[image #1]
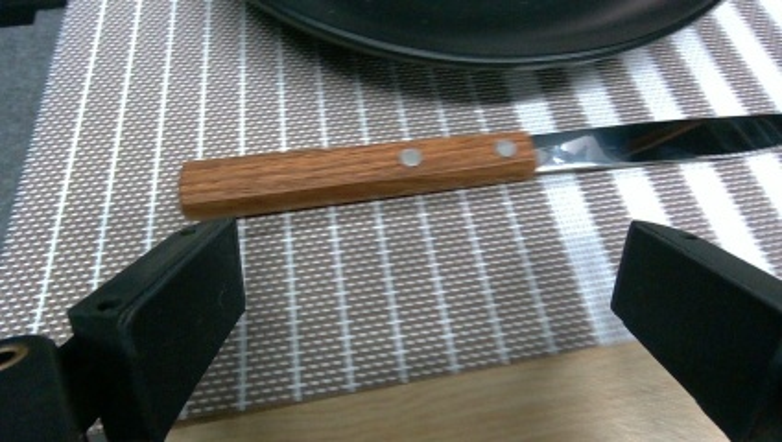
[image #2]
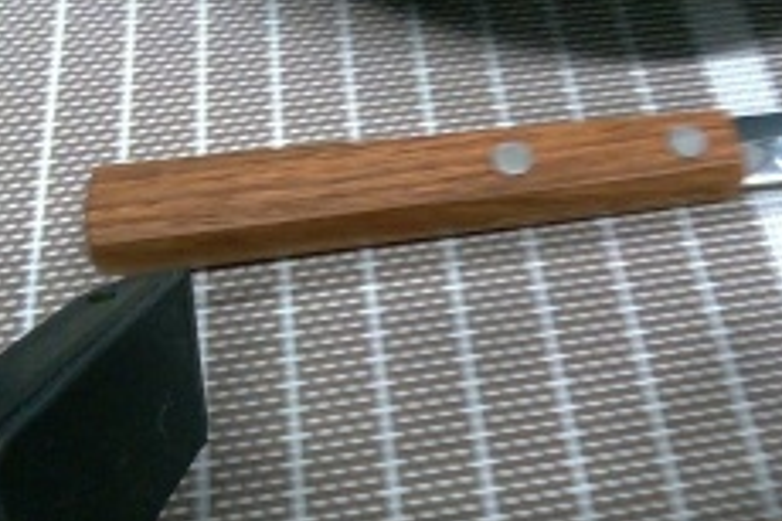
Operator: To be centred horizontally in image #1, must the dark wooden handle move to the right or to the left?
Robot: right
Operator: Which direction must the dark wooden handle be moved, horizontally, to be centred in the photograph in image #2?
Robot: right
